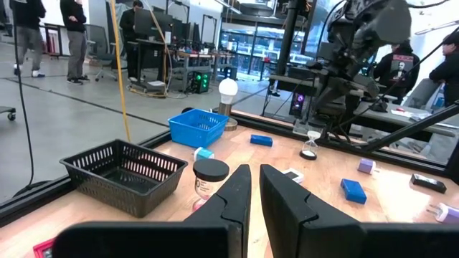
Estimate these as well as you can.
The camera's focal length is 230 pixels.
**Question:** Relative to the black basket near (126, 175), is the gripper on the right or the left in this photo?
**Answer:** right

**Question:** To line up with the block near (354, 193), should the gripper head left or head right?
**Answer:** right

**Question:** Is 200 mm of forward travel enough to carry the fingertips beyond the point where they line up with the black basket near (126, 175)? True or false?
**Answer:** False.

